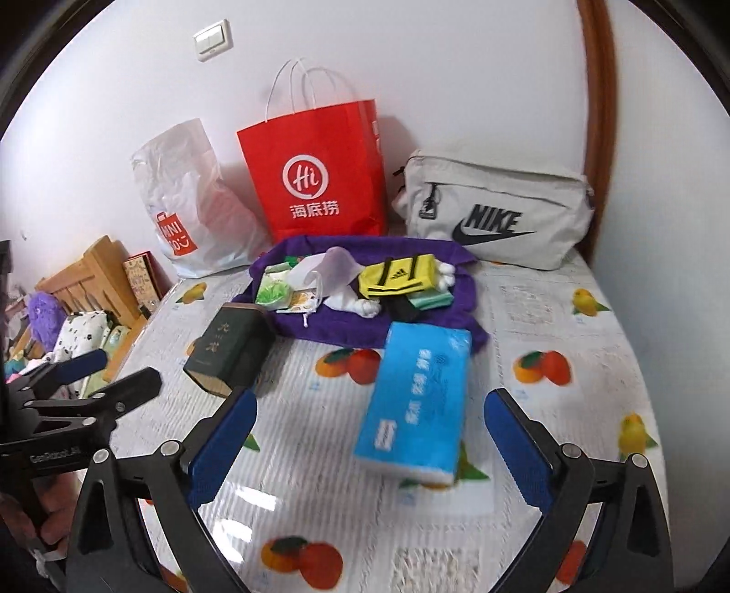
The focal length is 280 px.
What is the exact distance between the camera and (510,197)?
1.279 feet

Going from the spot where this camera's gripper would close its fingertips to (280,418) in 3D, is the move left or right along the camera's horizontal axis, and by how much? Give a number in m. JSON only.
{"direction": "left", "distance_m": 0.108}

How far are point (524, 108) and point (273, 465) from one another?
0.731 meters

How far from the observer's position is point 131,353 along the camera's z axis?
411 millimetres

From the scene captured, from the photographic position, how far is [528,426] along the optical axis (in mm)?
79

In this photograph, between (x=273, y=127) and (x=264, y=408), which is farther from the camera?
(x=273, y=127)

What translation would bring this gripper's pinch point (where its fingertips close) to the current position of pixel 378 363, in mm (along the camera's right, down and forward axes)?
(8, 29, 215)

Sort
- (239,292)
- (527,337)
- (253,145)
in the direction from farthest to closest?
(239,292)
(253,145)
(527,337)

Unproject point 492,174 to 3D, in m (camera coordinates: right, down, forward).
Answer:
(0.200, -0.224, 0.392)

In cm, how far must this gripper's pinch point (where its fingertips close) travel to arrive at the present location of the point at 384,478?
17.0

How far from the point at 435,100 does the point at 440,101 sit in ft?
0.033

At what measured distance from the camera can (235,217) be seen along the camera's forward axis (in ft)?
1.594

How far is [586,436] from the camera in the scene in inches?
8.76

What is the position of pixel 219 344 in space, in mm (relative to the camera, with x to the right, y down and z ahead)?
(-189, 43, 313)

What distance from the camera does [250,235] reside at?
0.524 metres

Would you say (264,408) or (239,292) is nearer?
(264,408)

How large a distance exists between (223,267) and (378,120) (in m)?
0.433

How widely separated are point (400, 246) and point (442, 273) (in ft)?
0.417

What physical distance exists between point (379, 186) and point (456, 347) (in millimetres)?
347

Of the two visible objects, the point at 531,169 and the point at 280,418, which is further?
the point at 531,169

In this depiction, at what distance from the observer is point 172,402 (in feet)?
1.074

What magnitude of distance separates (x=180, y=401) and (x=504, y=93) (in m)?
0.788

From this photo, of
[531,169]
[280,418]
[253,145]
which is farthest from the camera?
[253,145]

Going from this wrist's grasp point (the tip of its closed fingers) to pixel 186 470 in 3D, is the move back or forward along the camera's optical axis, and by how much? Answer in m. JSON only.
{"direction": "back", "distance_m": 0.071}

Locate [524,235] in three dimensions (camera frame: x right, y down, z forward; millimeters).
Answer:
(252, -123, 401)

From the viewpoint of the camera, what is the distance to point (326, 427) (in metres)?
0.291

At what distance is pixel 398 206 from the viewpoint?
497 millimetres
